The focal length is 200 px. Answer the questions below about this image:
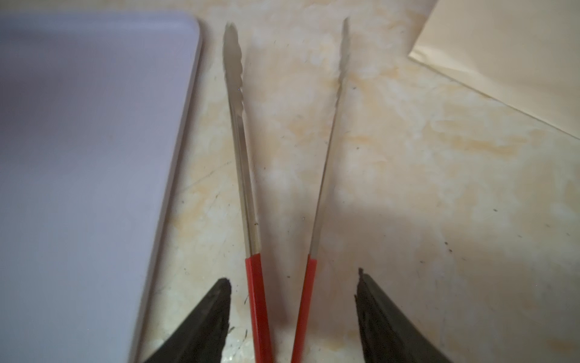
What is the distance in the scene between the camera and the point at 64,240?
160 mm

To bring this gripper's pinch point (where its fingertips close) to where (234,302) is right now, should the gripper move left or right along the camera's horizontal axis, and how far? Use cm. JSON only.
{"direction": "left", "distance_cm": 4.1}

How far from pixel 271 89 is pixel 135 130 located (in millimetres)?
129

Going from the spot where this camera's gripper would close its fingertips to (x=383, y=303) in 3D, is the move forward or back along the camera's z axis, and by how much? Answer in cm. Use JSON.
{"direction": "back", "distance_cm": 2.0}

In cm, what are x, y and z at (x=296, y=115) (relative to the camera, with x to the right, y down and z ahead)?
(0.2, -5.3, 18.4)

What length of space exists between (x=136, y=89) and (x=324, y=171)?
0.643 ft

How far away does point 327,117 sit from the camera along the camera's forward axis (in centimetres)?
18.2

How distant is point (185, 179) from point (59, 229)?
10.4 cm

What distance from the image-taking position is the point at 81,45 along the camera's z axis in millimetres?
217

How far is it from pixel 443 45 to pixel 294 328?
0.769 feet

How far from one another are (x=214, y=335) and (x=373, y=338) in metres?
0.063

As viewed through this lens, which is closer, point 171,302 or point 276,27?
point 171,302

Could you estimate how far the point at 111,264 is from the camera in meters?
0.153

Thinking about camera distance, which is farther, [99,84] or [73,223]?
[99,84]

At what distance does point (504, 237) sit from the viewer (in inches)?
5.81

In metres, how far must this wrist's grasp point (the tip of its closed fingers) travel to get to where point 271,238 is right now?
0.064

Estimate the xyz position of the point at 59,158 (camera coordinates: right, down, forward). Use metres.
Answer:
(-0.209, -0.015, 0.180)

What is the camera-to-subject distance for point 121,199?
0.167 m

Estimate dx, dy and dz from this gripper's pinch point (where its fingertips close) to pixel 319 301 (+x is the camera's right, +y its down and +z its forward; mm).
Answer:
(19, 31, 48)

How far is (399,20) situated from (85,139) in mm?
321

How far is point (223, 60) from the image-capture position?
20.5 centimetres

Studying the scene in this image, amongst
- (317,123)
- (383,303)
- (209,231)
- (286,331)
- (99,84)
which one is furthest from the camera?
(99,84)

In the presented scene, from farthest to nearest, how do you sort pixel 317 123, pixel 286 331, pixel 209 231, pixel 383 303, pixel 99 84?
pixel 99 84
pixel 317 123
pixel 209 231
pixel 286 331
pixel 383 303

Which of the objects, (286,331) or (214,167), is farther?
(214,167)

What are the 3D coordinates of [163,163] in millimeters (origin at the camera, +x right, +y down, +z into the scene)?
(-112, -11, 174)

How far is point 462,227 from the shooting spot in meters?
0.151

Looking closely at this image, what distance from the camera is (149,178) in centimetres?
17.1
